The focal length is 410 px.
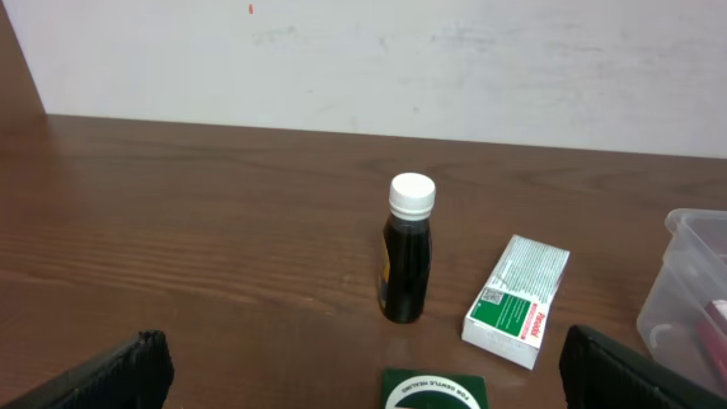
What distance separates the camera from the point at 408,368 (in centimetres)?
28.1

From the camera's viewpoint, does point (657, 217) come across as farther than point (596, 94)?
No

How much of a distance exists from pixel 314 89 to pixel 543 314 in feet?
1.410

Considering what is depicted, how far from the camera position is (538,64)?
542 mm

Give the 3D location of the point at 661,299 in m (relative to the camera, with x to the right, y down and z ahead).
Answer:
(0.207, 0.066, 0.288)

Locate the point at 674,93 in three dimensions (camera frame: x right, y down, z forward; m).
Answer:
(0.411, -0.147, 0.547)

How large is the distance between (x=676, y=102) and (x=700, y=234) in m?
0.359

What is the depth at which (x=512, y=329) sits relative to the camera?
0.280 m

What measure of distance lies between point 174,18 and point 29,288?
39.0cm

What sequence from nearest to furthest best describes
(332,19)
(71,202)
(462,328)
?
(462,328)
(71,202)
(332,19)

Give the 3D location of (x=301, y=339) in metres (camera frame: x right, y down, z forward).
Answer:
(-0.045, 0.098, 0.299)

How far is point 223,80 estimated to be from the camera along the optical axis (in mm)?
591

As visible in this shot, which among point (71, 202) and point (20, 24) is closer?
point (71, 202)

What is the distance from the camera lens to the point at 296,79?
58.2 cm

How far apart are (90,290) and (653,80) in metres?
0.679

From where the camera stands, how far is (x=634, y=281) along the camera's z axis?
367 mm

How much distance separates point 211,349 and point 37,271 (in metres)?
0.190

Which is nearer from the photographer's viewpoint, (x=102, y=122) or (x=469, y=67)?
(x=469, y=67)

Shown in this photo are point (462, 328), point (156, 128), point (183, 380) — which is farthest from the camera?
point (156, 128)

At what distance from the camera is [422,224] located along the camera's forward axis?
0.275m

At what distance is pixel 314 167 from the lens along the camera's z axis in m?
0.527

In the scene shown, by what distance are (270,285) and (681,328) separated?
295mm

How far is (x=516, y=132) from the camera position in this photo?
1.959 feet
